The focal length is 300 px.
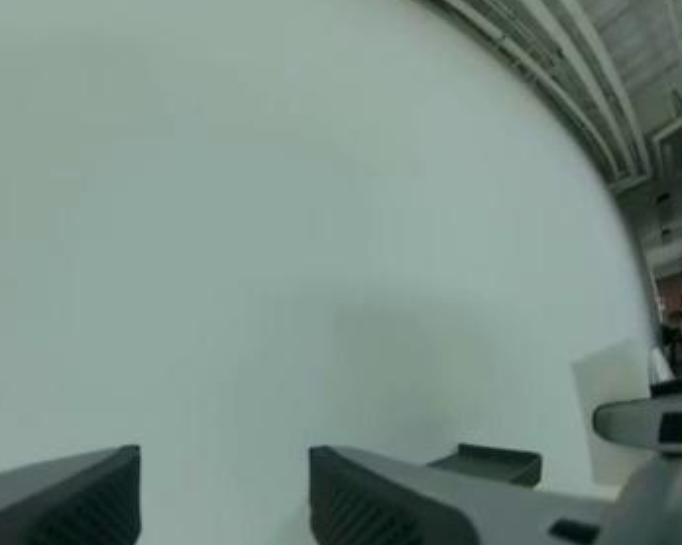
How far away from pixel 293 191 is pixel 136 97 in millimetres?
175

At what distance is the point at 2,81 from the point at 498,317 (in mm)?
625

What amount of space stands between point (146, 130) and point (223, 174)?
80 millimetres

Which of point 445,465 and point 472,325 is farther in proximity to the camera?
point 472,325

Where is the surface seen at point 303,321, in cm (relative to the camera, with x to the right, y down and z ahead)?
(-2.7, 3.7, 22.4)

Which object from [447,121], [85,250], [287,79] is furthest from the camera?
[447,121]

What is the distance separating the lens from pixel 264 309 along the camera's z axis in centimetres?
20.9

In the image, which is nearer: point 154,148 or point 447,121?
point 154,148

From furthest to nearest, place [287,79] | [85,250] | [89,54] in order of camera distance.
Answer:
[287,79] → [89,54] → [85,250]

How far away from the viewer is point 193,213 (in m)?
0.205

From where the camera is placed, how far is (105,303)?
148mm

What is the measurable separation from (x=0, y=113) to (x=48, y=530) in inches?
12.86

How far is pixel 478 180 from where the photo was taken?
0.488 m

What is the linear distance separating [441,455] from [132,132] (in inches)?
16.15

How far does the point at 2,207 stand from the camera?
12.1 centimetres

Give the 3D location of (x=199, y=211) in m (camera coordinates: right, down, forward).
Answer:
(-0.105, -0.049, 0.208)

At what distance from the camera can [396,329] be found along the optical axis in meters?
0.276

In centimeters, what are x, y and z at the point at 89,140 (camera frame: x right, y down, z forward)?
(-19.3, -11.7, 17.5)

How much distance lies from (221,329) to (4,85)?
1.060 feet

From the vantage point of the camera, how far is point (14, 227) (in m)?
0.123

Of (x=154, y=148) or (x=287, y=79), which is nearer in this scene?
(x=154, y=148)

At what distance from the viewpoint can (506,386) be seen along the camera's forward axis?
14.44 inches

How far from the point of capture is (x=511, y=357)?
15.43 inches
